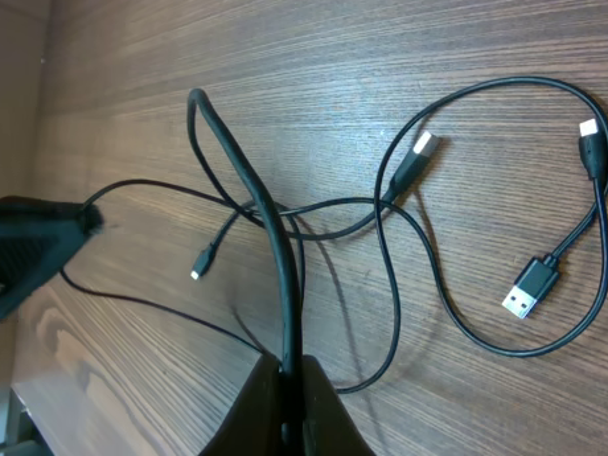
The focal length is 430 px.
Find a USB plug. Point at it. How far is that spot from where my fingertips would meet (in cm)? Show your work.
Where the fingertips would meet: pixel (289, 374), depth ≈ 9.5 cm
USB plug: pixel (537, 279), depth ≈ 20.8 cm
Forward = object depth − fingertip depth = 20.8 − 9.5 = 11.3 cm
Right of the fingertips ≈ 12.0 cm
Down from the fingertips ≈ -0.4 cm
Total distance = √(forward² + right² + down²) = √(11.3² + 12.0² + (-0.4)²) = 16.5 cm
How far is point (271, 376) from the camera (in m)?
0.08
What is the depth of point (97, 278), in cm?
56.1
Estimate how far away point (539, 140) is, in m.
0.21
